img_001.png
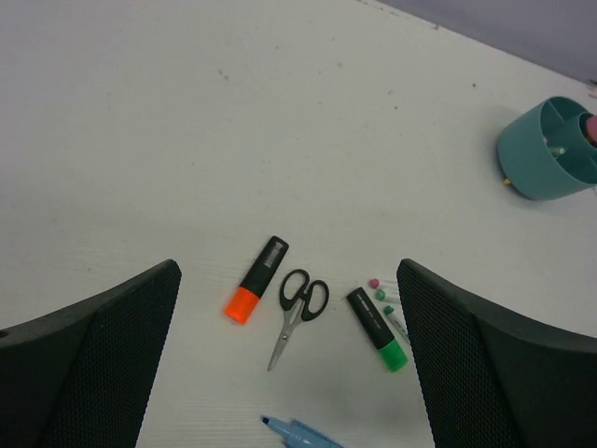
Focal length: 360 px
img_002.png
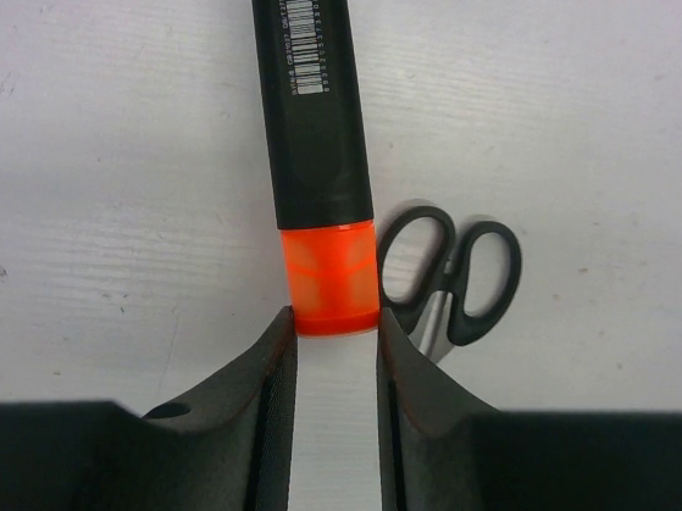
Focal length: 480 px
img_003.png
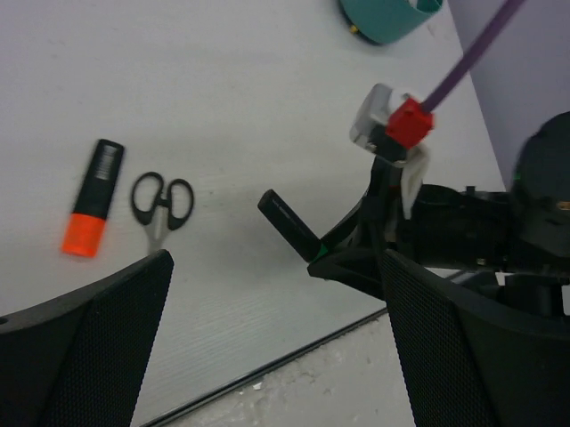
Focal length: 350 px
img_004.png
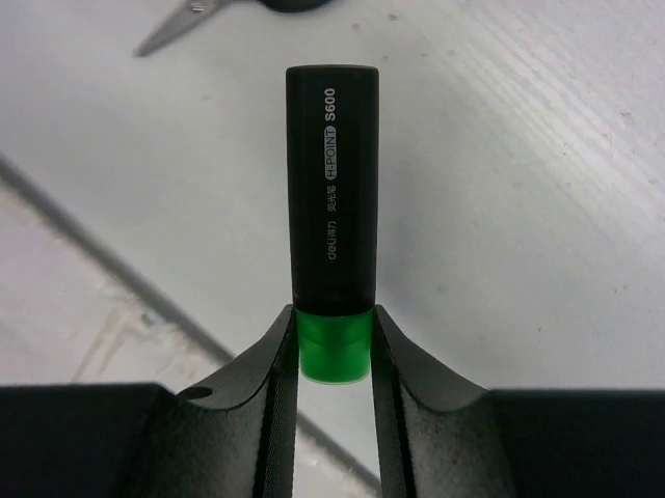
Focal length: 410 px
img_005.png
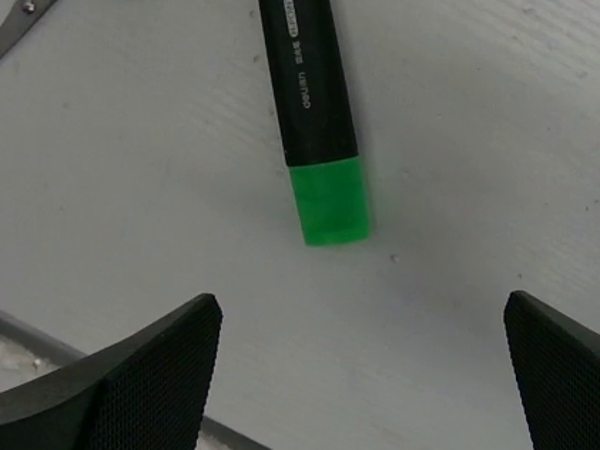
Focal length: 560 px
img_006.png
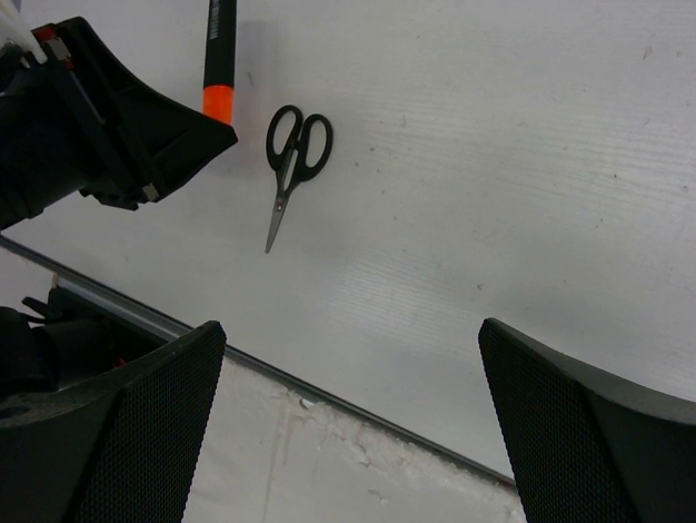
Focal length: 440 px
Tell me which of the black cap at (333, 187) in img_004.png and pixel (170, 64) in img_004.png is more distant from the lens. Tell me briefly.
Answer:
Pixel (170, 64) in img_004.png, by depth.
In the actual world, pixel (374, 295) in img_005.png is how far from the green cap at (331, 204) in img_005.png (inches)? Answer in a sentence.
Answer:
I get 1.9 in.
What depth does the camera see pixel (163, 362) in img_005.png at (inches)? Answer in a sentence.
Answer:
It's roughly 4.3 in from the lens.
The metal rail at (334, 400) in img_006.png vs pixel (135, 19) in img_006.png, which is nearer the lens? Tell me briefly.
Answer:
The metal rail at (334, 400) in img_006.png, it seems.
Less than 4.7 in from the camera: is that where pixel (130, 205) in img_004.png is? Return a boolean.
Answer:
False
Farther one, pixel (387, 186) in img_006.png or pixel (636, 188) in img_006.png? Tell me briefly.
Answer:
Pixel (387, 186) in img_006.png.
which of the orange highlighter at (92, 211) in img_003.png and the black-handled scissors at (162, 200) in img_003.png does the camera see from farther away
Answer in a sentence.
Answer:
The black-handled scissors are farther.
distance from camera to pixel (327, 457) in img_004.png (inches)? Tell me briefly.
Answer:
Estimated at 9.6 in.
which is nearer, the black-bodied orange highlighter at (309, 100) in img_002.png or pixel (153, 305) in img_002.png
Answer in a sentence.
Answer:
It looks like the black-bodied orange highlighter at (309, 100) in img_002.png is nearer.
